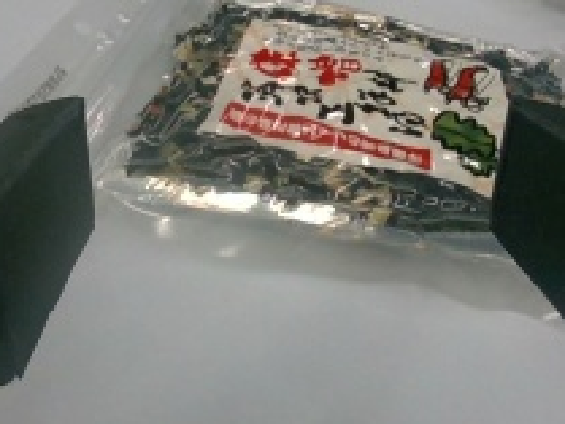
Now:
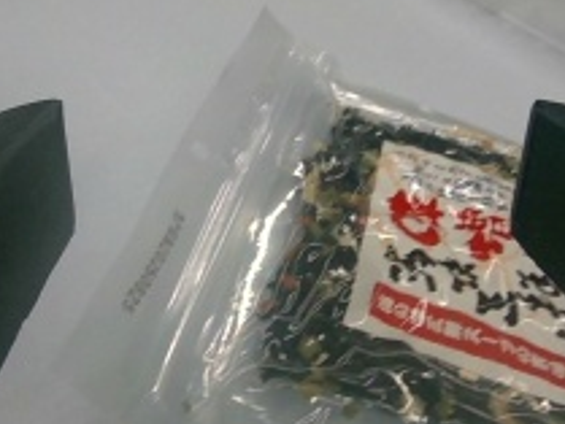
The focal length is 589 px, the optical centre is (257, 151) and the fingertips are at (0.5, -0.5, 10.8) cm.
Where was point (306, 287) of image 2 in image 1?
[170, 111]
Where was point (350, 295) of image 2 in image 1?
[208, 114]
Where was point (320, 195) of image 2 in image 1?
[191, 55]
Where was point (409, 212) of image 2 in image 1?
[268, 59]
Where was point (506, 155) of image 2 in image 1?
[364, 20]
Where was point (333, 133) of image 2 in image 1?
[211, 17]
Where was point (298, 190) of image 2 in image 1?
[174, 54]
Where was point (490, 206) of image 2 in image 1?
[342, 52]
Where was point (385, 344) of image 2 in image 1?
[231, 140]
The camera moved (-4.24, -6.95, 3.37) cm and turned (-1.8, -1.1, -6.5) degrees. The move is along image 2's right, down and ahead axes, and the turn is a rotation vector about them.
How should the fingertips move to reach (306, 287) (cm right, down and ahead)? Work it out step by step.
Match in image 1: (170, 111)
Lens distortion: small
With the camera's turn undone = (170, 111) rotated by (1.8, 1.1, 6.5) degrees = (187, 84)
Parallax in y = 84 - 287 = -203 px
Pixels from centre = 84 - 151 = -67 px
Depth = (focal length * move down - pixels from centre * move ahead) / parallax = (589 * (-6.95) - (-67) * 3.37) / (-203) = (-4093.55 - (-225.79)) / (-203) = -3867.76 / (-203) = 19.1 cm
Right of the camera = (x - centre x) * depth / focal length = (306 - 257) * 19.1 / 589 = 1.6 cm
Down from the camera = (y - centre y) * depth / focal length = (287 - 151) * 19.1 / 589 = 4.4 cm
Offset = (right, down, depth) - fingertips = (1.6, 4.4, 19.1) - (0.5, -0.5, 10.8) = (1.1, 4.9, 8.3) cm
Would closing now pinch that exact spot? no
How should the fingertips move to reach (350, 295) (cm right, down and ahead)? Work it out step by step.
Match in image 1: (208, 114)
Lens distortion: small
With the camera's turn undone = (208, 114) rotated by (1.8, 1.1, 6.5) degrees = (225, 91)
Parallax in y = 91 - 295 = -204 px
Pixels from centre = 91 - 151 = -60 px
Depth = (focal length * move down - pixels from centre * move ahead) / parallax = (589 * (-6.95) - (-60) * 3.37) / (-204) = (-4093.55 - (-202.2)) / (-204) = -3891.35 / (-204) = 19.1 cm
Right of the camera = (x - centre x) * depth / focal length = (350 - 257) * 19.1 / 589 = 3.0 cm
Down from the camera = (y - centre y) * depth / focal length = (295 - 151) * 19.1 / 589 = 4.7 cm
Offset = (right, down, depth) - fingertips = (3.0, 4.7, 19.1) - (0.5, -0.5, 10.8) = (2.5, 5.2, 8.3) cm
Would closing now pinch that exact spot? no
